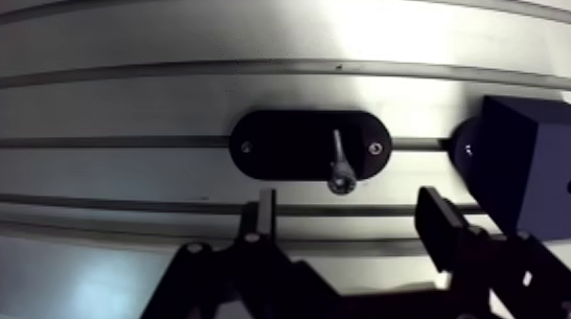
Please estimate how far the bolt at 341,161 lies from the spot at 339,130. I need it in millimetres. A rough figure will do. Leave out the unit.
32
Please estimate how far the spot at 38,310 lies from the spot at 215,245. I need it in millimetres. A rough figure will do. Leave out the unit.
204
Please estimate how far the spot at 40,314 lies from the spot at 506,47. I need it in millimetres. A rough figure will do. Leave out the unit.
455
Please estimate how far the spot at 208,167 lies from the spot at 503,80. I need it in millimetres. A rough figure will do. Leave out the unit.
215
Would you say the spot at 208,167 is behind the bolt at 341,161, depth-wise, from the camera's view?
yes
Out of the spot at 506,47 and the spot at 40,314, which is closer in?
spot at 506,47
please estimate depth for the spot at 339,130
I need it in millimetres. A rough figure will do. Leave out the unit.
247
